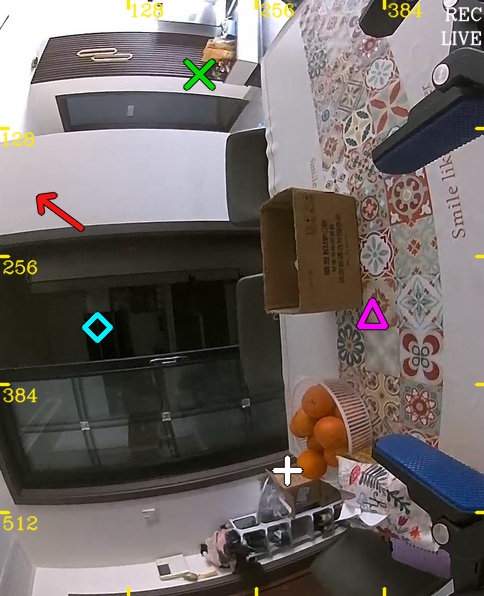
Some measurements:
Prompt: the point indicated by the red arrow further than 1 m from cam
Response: Yes.

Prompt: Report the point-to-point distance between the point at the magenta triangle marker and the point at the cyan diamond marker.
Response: 1.70 m.

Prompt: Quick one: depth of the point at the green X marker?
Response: 2.52 m.

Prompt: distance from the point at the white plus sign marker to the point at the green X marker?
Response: 3.47 m.

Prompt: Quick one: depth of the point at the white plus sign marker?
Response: 1.84 m.

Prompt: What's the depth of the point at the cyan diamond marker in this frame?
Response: 1.81 m.

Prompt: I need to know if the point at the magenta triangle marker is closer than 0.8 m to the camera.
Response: Yes.

